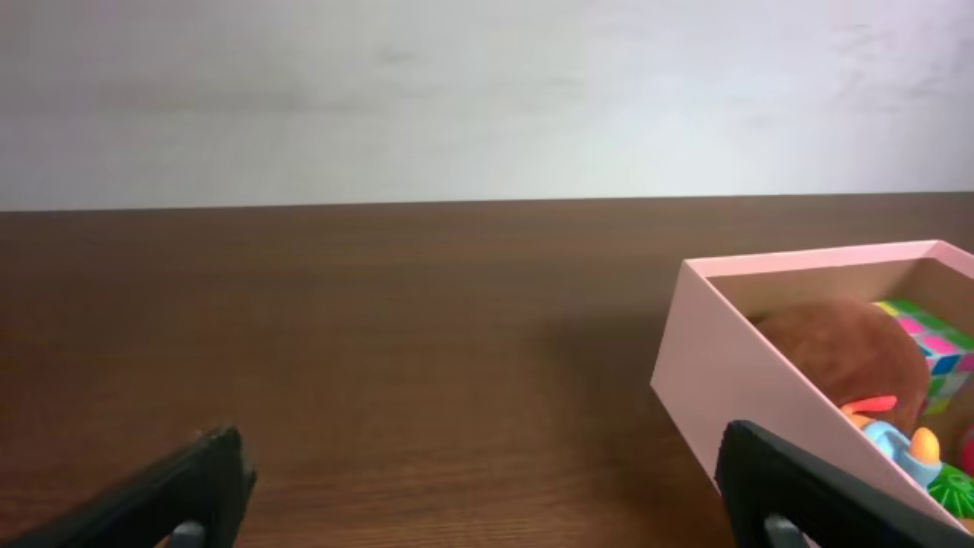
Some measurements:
Prompt: Could you work out how far sideways the hand must move to line up with the brown plush toy in inches? Reply in plain English.
Response: 8.0 in right, approximately.

Prompt: How far is it from the fingertips to the colour cube in inches? Reply in plain English.
Response: I'd put it at 13.8 in.

Prompt: how far ahead along the gripper direction is the brown plush toy
Report lengths in inches. Reply in plain English.
Response: Approx. 6.4 in.

